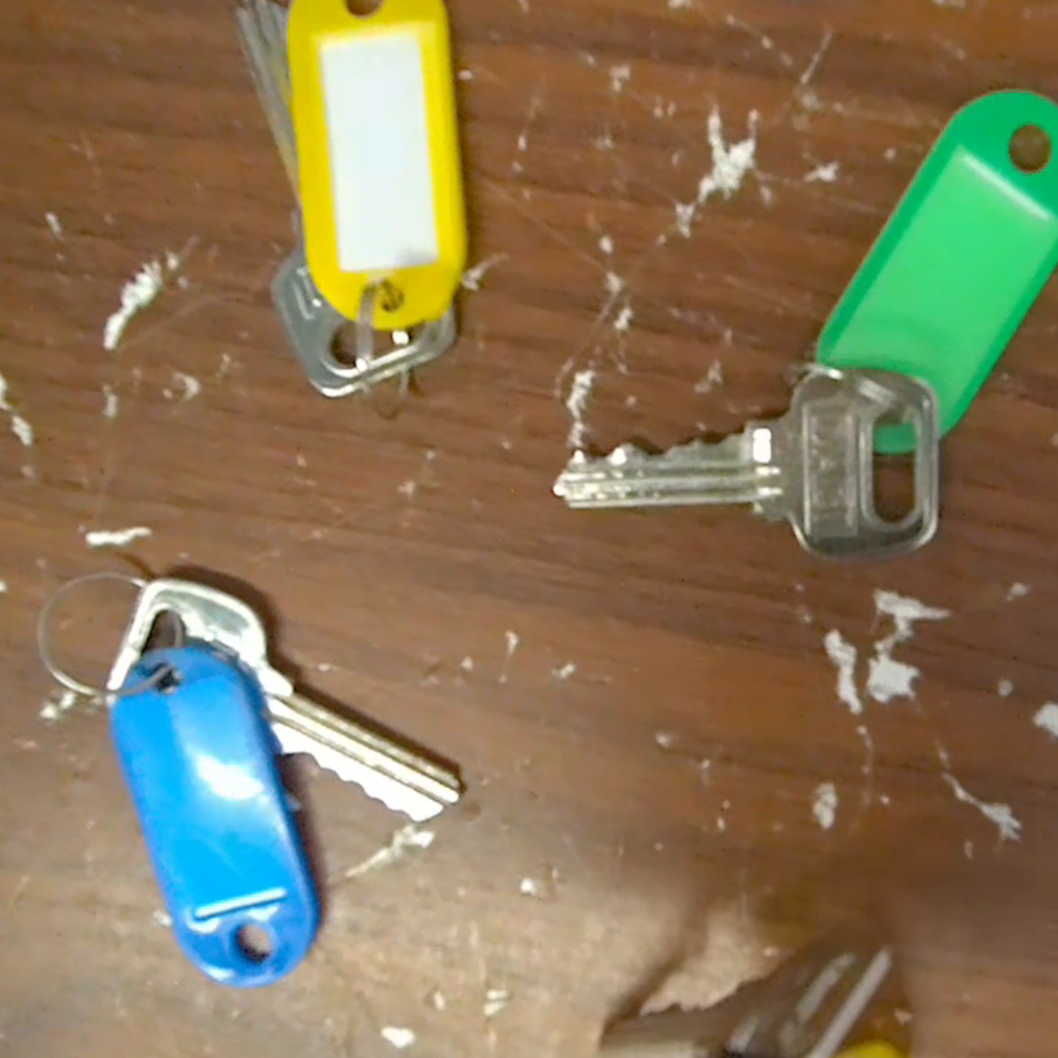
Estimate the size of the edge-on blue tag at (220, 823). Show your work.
Physical size ≈ 5.0 cm
Opposite edges: (165, 648), (270, 982)
Apparent size = √((270 − 165)² + (982 − 648)²) = 350 px
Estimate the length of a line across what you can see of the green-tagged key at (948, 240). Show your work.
Physical size ≈ 2.3 cm
Opposite edges: (897, 209), (1036, 294)
Apparent size = √((1036 − 897)² + (294 − 209)²) = 163 px
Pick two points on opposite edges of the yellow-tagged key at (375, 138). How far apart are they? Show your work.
Physical size ≈ 2.3 cm
Opposite edges: (297, 144), (456, 132)
Apparent size = √((456 − 297)² + (144 − 132)²) = 159 px
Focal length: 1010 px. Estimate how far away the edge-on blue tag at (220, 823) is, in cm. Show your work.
Distance from the camera = focal length × physical size / apparent size = 1010 × 5.0 / 350 = 14.4 cm
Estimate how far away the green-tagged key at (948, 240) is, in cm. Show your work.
Distance from the camera = focal length × physical size / apparent size = 1010 × 2.3 / 163 = 14.3 cm
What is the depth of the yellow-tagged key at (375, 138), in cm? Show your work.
Distance from the camera = focal length × physical size / apparent size = 1010 × 2.3 / 159 = 14.6 cm
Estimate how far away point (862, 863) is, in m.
0.150
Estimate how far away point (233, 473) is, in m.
0.154
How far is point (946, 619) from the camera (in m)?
0.148
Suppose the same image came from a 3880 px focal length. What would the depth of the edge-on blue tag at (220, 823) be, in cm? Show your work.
Distance from the camera = focal length × physical size / apparent size = 3880 × 5.0 / 350 = 55.4 cm
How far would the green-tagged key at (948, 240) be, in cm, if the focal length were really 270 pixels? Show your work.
Distance from the camera = focal length × physical size / apparent size = 270 × 2.3 / 163 = 3.8 cm
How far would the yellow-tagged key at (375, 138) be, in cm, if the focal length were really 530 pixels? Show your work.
Distance from the camera = focal length × physical size / apparent size = 530 × 2.3 / 159 = 7.7 cm
